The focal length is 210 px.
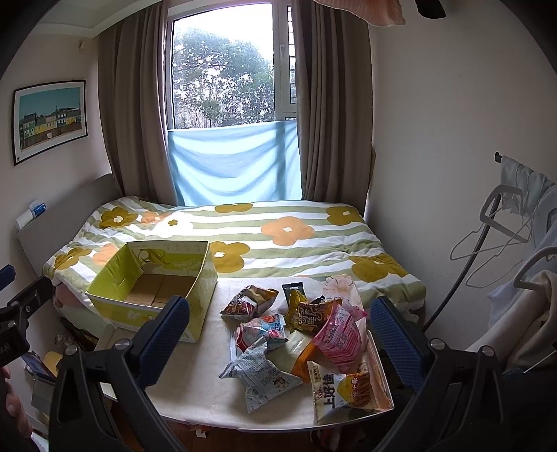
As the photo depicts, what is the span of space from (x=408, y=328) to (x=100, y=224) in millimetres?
1665

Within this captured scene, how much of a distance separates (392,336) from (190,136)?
71.66 inches

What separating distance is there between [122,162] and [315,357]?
1.885 metres

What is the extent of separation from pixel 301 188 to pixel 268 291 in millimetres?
1225

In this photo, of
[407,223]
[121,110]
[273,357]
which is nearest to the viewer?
[273,357]

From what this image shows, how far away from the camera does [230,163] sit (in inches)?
63.93

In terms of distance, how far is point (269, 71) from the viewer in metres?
1.286

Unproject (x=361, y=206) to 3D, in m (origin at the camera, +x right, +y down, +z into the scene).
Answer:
(0.631, -0.240, 1.542)

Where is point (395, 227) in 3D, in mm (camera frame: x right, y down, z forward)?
(685, -61, 1120)

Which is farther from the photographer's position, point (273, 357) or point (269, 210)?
point (269, 210)

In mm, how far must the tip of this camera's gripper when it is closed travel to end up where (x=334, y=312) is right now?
296

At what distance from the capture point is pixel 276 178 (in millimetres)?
1701

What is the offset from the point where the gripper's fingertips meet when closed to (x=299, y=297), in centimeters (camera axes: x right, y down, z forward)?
(4.3, 9.0, 30.7)

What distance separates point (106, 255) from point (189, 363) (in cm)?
90.9

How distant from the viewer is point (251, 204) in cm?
145.4

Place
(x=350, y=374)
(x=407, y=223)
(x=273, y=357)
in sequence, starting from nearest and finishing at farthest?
1. (x=350, y=374)
2. (x=273, y=357)
3. (x=407, y=223)

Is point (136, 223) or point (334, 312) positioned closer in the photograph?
point (334, 312)

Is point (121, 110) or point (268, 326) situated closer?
point (268, 326)

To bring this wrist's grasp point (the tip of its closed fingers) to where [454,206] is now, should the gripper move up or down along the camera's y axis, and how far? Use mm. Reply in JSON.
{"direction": "up", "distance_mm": 157}

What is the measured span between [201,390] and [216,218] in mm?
1115

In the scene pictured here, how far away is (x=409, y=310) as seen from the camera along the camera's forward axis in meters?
0.812

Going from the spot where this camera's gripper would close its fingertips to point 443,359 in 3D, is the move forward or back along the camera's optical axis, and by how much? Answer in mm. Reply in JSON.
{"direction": "back", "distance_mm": 76}

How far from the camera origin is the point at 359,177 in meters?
1.450

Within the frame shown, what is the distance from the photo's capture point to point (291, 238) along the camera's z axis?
1.135 m

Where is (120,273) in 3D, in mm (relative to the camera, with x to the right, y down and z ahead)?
(-483, 111, 517)

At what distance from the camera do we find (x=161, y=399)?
0.953 ft

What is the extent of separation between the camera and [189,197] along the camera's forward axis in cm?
175.4
